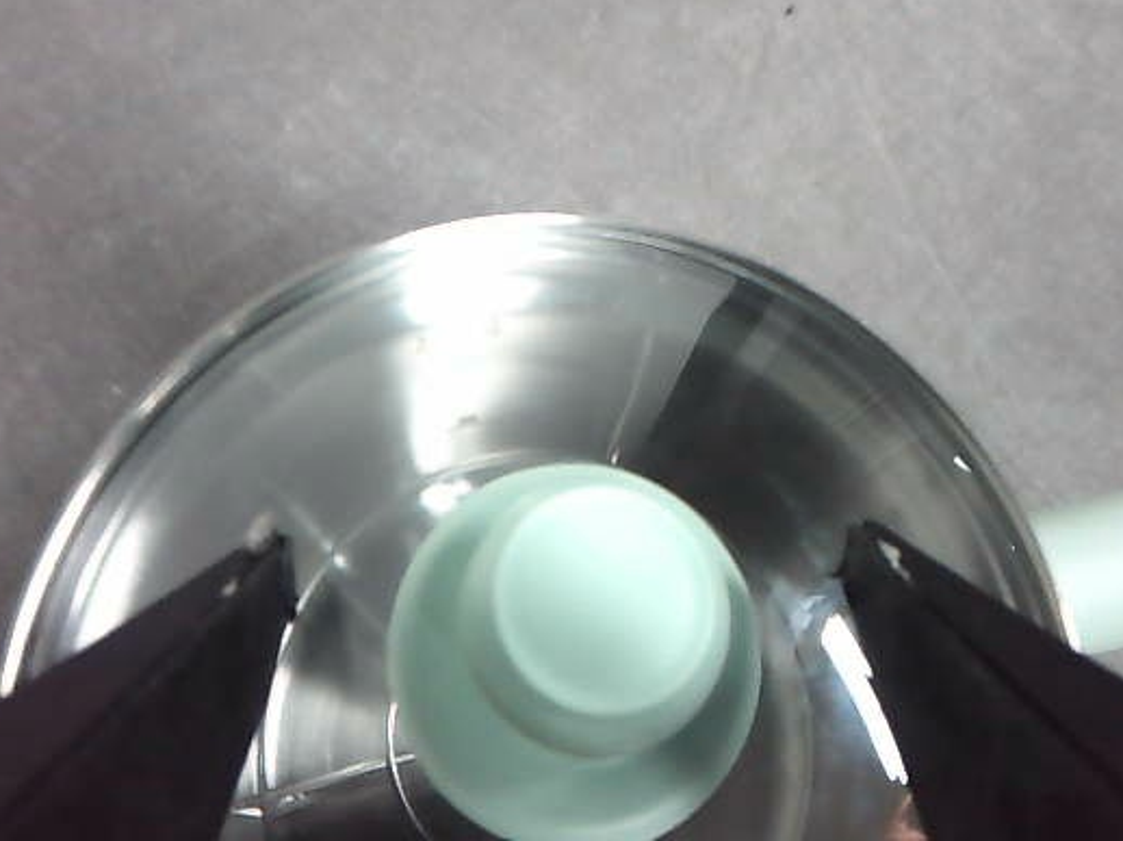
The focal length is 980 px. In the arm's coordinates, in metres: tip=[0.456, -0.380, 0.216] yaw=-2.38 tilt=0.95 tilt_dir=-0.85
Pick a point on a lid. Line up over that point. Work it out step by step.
Lid: at (460, 354)
Where the gripper would land: (579, 558)
Gap right in the picture ~ -0.020 m
Gap up in the picture ~ 0.056 m
Picture right, in the arm's axes = (cos(yaw), sin(yaw)) = (cos(-2.38), sin(-2.38)) = (-0.724, -0.690)
Picture up, in the arm's axes = (-sin(yaw), cos(yaw)) = (0.690, -0.724)
Move = gap right * picture right + gap up * picture up = -0.020 * (-0.724, -0.690) + 0.056 * (0.690, -0.724) = (0.053, -0.027) m
Goal = tip + move = (0.456, -0.380) + (0.053, -0.027) = (0.509, -0.407) m
Length of the move = sqrt(0.053**2 + (-0.027)**2) = 0.059 m
Lined up before moving (within 0.02 m)? 0.059 >= 0.02, so no
